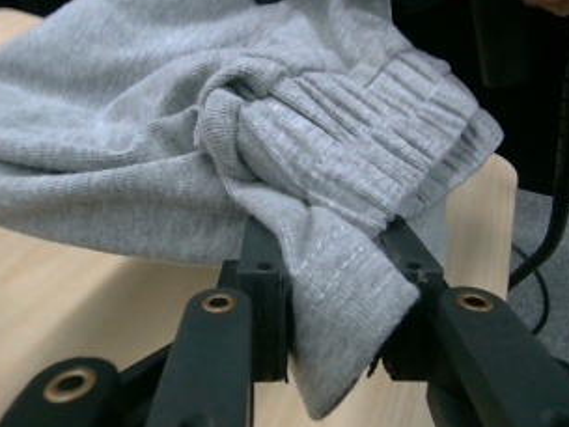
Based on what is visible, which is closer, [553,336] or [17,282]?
[17,282]

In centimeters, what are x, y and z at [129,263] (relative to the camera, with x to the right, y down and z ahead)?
(-9.2, 3.0, 24.0)

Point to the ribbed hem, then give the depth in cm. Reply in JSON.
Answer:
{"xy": [333, 293], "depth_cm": 7.9}

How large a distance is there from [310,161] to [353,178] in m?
0.01

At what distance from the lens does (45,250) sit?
0.800 ft

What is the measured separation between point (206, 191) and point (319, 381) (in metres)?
0.06

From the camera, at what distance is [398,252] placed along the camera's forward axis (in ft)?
0.28

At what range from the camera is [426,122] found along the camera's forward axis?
0.380ft

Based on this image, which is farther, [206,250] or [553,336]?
[553,336]

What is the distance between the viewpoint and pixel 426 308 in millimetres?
77

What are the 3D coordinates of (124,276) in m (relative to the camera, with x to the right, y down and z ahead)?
(-0.093, 0.037, 0.234)

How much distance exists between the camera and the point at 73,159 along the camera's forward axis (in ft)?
0.41

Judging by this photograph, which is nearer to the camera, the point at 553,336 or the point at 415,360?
the point at 415,360

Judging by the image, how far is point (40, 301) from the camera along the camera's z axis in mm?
220

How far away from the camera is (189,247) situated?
0.13m

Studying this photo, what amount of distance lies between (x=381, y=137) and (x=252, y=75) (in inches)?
1.52

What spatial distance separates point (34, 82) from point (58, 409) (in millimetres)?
165

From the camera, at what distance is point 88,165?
125 mm
